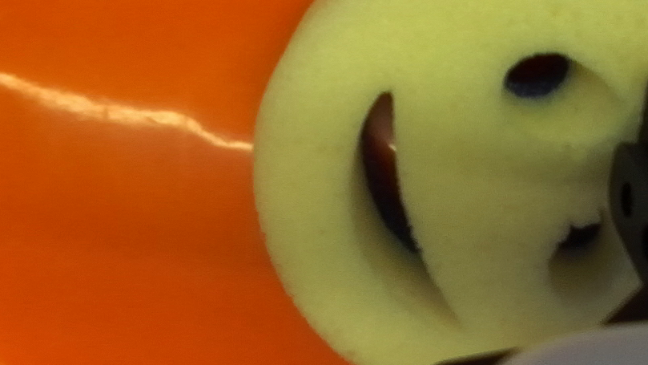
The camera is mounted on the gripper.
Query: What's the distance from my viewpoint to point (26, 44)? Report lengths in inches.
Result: 7.7 inches, roughly.
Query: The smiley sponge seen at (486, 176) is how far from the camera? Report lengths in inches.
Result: The depth is 6.4 inches.
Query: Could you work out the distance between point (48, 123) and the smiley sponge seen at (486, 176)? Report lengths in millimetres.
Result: ~106 millimetres
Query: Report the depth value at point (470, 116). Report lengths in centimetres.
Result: The camera is 15.8 centimetres from point (470, 116).
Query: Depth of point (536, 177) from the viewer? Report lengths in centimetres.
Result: I'd say 16.1 centimetres.
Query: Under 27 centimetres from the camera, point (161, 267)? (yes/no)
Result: Yes.
